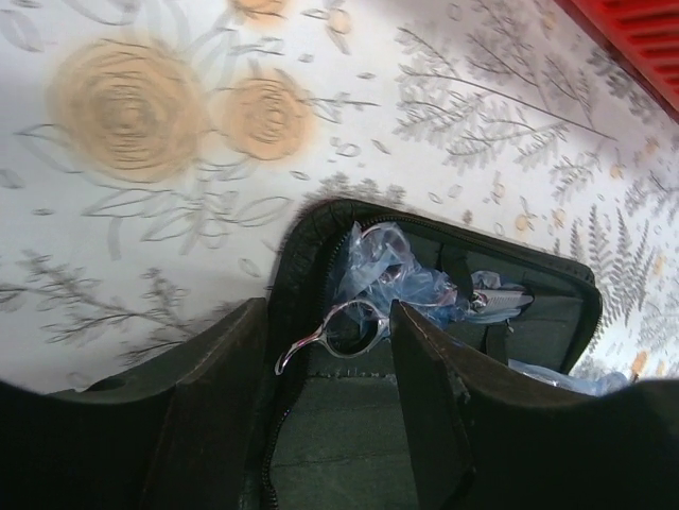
- I need the distance between the fingertips and the black pouch seen at column 329, row 446. Reply in plain English.
- Estimated at 7.1 centimeters.
